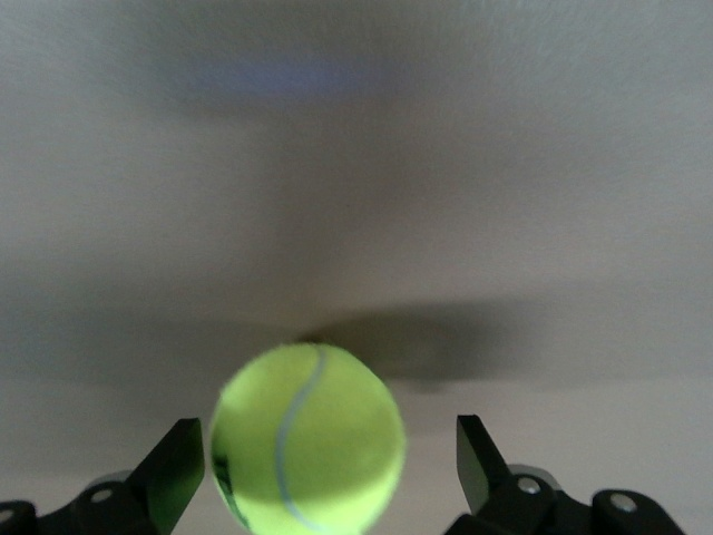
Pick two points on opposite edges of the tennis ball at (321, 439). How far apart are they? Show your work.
True span ≈ 6.3 cm
Opposite edges: (212, 439), (404, 439)
Span in the image = 404 − 212 = 192 px
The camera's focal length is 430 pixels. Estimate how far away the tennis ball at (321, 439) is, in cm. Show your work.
Depth = focal length × true span ÷ span in the image = 430 × 6.3 ÷ 192 = 14.1 cm
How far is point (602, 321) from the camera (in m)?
0.15
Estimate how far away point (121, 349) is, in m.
0.18
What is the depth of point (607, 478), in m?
0.20
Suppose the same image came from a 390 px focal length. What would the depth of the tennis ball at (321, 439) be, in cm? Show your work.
Depth = focal length × true span ÷ span in the image = 390 × 6.3 ÷ 192 = 12.8 cm
